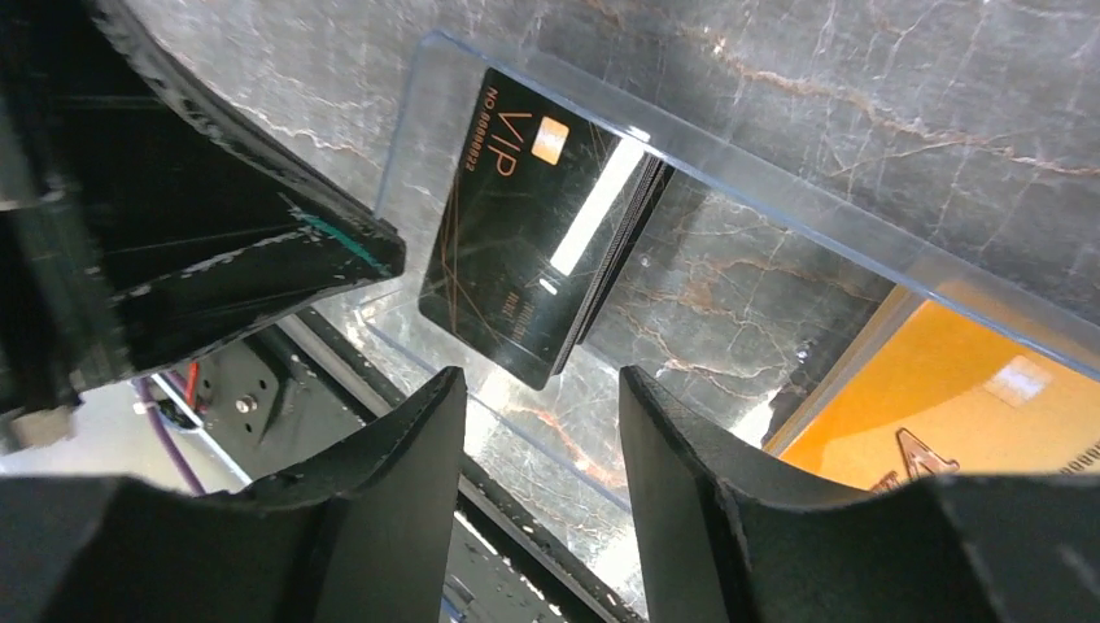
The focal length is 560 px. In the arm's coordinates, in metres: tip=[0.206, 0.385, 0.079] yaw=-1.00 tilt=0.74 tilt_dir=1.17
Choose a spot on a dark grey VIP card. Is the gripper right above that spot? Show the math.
Dark grey VIP card: pixel (548, 175)
Where the gripper would land: (629, 312)
Offset right in the image ≈ -0.010 m
Offset up in the image ≈ 0.051 m
Image right, in the arm's axes = (cos(yaw), sin(yaw)) = (cos(-1.00), sin(-1.00)) = (0.540, -0.841)
Image up, in the arm's axes = (-sin(yaw), cos(yaw)) = (0.841, 0.540)
Move = offset right * image right + offset up * image up = -0.010 * (0.540, -0.841) + 0.051 * (0.841, 0.540) = (0.037, 0.036) m
New position = tip + move = (0.206, 0.385) + (0.037, 0.036) = (0.243, 0.421) m
Distance to move = sqrt(0.037^2 + 0.036^2) = 0.052 m
Lined up (within 0.02 m)? 0.052 >= 0.02, so no
